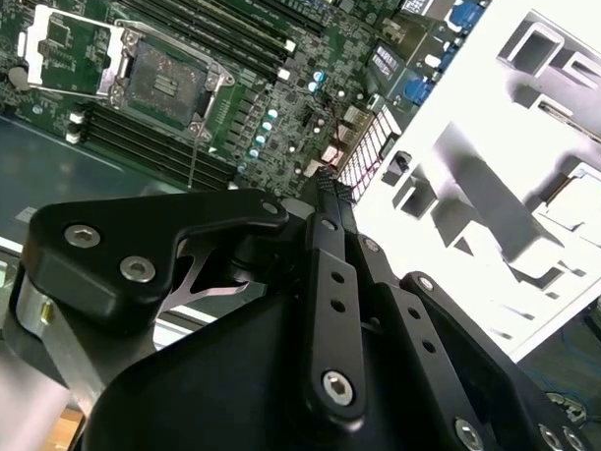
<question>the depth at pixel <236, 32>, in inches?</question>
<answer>It's about 12.1 in away.</answer>
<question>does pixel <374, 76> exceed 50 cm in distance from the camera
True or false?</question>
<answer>false</answer>
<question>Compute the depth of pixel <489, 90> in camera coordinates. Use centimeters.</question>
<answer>Looks like 34.0 cm.</answer>
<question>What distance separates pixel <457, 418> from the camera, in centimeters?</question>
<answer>Somewhere near 6.7 cm.</answer>
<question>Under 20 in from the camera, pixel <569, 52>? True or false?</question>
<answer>true</answer>
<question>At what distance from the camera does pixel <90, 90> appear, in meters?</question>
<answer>Pixel <90, 90> sits about 0.335 m away.</answer>
